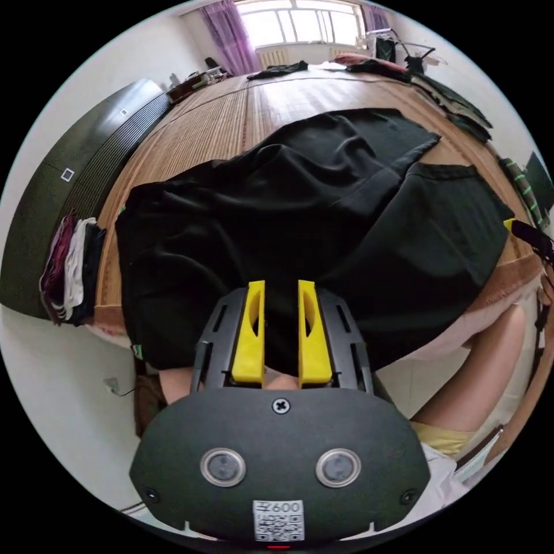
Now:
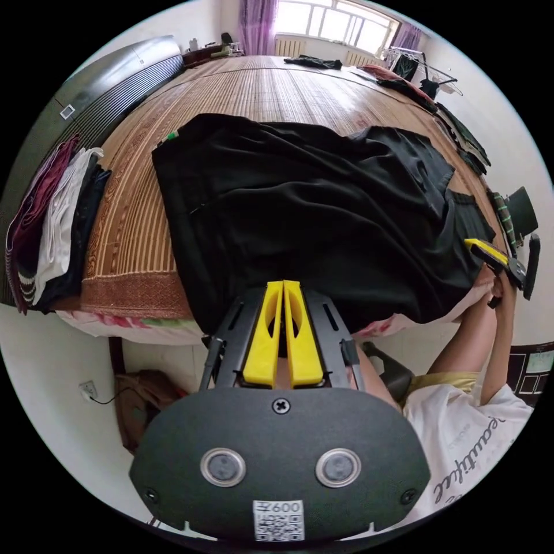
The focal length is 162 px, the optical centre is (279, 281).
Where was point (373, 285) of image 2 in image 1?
[193, 328]
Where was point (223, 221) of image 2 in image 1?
[135, 276]
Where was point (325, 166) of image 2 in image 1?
[195, 209]
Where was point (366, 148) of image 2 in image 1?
[253, 161]
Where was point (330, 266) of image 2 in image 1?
[168, 309]
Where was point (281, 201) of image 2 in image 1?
[153, 259]
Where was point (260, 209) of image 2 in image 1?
[146, 266]
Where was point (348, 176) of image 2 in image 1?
[211, 211]
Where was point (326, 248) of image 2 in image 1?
[168, 294]
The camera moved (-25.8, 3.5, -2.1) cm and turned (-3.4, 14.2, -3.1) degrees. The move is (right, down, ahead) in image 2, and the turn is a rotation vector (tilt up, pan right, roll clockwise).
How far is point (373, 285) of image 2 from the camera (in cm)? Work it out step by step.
Same point in image 1: (193, 328)
Lens distortion: too large to triangulate
Estimated depth ~ 17.0 cm
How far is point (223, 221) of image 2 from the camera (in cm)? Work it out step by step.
Same point in image 1: (135, 276)
Lens distortion: too large to triangulate
Estimated depth ~ 18.6 cm
